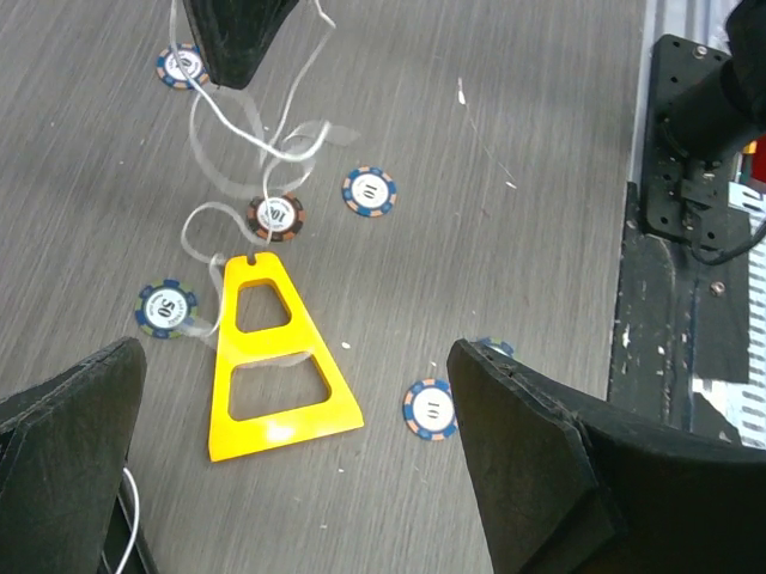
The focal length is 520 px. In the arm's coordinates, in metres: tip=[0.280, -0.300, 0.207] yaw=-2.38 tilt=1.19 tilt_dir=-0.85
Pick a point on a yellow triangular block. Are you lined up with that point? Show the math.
Yellow triangular block: at (238, 437)
Where the gripper would land if it went straight down: (277, 409)
Error right in the picture ≈ -0.024 m
Error up in the picture ≈ -0.016 m
Picture right, in the arm's axes = (cos(yaw), sin(yaw)) = (cos(-2.38), sin(-2.38)) = (-0.724, -0.690)
Picture up, in the arm's axes = (-sin(yaw), cos(yaw)) = (0.690, -0.724)
Move = error right × picture right + error up × picture up = -0.024 × (-0.724, -0.690) + (-0.016) × (0.690, -0.724) = (0.006, 0.028) m
New position = tip + move = (0.280, -0.300) + (0.006, 0.028) = (0.286, -0.272) m
Length of the move = √(0.006² + 0.028²) = 0.029 m
Lined up (within 0.02 m)? 0.029 ≥ 0.02, so no
